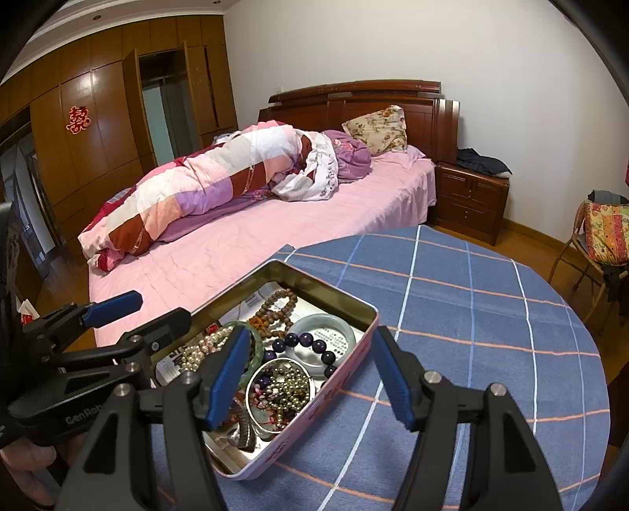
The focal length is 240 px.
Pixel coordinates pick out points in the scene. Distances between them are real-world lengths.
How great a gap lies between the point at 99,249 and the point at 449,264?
3.602 feet

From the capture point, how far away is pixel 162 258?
0.72m

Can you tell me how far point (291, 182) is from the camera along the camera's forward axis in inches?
37.59

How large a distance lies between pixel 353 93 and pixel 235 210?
1.54 meters

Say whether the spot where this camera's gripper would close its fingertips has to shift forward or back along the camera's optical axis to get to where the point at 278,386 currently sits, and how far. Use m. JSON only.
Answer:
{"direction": "forward", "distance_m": 0.062}

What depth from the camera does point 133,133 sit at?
1.75 metres

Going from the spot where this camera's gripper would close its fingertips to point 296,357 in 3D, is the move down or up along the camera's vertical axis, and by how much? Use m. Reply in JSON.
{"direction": "down", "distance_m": 0.047}

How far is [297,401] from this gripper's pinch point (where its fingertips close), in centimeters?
9.3

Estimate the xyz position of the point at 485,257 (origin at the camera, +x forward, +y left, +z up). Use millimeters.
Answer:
(310, -289, 18)

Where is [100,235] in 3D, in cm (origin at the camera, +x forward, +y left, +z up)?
(68.1, 80.7, 13.1)

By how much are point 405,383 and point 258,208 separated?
0.94 metres

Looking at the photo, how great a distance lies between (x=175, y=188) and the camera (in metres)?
0.78

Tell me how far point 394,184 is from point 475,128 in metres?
1.07

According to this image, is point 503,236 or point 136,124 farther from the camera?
point 136,124

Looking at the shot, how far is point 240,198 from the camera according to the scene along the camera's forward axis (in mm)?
940

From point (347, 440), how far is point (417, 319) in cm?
15.7

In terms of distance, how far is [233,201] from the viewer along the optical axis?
926mm

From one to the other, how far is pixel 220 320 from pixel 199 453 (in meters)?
0.23

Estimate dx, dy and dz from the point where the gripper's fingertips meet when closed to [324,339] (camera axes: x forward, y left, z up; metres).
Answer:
(0.121, -0.019, -0.038)

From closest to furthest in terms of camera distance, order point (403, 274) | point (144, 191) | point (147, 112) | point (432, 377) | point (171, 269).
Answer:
point (432, 377) < point (403, 274) < point (171, 269) < point (144, 191) < point (147, 112)

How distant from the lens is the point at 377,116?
1408mm

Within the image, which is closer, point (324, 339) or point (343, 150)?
point (324, 339)

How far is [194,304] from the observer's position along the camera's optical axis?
526 millimetres

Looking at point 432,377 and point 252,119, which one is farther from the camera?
point 252,119

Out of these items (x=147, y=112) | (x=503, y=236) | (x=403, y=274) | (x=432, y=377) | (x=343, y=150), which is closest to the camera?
(x=432, y=377)

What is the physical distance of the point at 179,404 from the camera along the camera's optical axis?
0.06m

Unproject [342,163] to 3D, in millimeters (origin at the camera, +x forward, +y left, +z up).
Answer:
(1074, -174, 508)
